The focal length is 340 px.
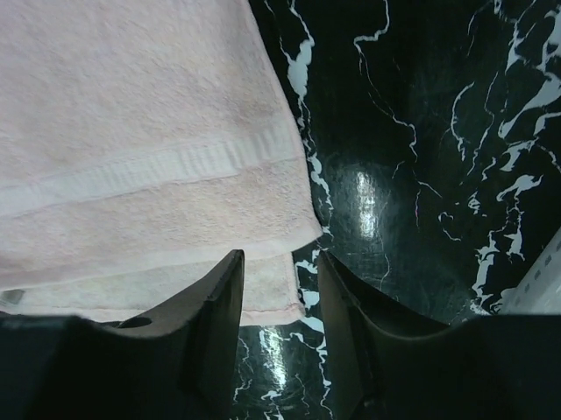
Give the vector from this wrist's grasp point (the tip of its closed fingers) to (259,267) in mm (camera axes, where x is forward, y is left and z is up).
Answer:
(99, 16, -19)

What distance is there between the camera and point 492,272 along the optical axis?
21.6 centimetres

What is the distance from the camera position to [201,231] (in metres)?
0.24

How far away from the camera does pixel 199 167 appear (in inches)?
8.39

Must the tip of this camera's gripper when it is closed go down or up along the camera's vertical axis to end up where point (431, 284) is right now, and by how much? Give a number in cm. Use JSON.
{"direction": "down", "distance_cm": 2.8}

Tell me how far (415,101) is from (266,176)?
9.3 cm

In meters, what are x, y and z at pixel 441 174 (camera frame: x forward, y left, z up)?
(0.193, -0.089, 0.022)

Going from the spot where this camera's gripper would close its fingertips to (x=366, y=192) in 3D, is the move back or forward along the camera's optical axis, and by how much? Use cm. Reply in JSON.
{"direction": "forward", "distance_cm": 5.8}

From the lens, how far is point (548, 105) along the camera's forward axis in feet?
0.55

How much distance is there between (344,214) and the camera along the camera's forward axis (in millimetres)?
216

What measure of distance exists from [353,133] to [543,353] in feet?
0.56

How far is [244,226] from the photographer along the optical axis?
0.758ft

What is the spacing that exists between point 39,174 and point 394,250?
0.25 m

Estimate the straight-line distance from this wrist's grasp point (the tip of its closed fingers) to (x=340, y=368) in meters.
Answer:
0.06

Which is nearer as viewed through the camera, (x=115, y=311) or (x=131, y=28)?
(x=131, y=28)

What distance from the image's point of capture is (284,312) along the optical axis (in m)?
0.26

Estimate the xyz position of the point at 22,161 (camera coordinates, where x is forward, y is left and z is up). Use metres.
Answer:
(0.241, 0.186, 0.037)

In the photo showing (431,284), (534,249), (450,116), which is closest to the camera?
(450,116)

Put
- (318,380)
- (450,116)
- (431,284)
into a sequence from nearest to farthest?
(450,116) < (431,284) < (318,380)

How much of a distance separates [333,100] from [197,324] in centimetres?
14.7

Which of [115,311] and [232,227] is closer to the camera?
[232,227]

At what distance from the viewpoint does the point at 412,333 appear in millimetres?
63

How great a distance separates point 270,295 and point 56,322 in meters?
0.23

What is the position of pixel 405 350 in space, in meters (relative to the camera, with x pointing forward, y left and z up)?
(0.046, -0.016, -0.018)

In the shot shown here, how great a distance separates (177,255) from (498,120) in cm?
22.1

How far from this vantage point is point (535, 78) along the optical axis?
0.16m

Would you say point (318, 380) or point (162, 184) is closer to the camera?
point (162, 184)
